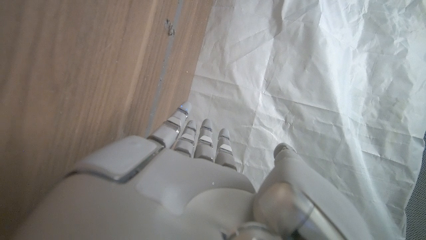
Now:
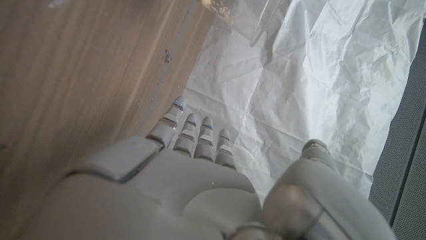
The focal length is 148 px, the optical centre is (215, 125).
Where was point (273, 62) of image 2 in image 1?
[285, 30]
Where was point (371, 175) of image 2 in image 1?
[421, 138]
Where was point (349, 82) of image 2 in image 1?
[378, 35]
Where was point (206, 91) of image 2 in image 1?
[216, 74]
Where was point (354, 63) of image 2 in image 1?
[382, 12]
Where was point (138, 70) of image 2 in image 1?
[138, 34]
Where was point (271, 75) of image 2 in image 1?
[284, 44]
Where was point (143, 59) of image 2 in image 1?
[142, 22]
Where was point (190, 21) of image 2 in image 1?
out of view
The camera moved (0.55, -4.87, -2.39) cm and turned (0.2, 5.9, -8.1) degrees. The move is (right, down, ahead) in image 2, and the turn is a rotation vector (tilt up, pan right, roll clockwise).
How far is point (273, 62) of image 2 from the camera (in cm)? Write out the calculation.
Match in image 1: (285, 30)
Lens distortion: small, but non-square pixels can throw off triangulation
Depth by eye ≈ 56.1 cm
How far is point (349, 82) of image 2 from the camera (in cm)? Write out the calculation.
Match in image 1: (378, 35)
Lens distortion: small, but non-square pixels can throw off triangulation
Depth by eye ≈ 61.4 cm
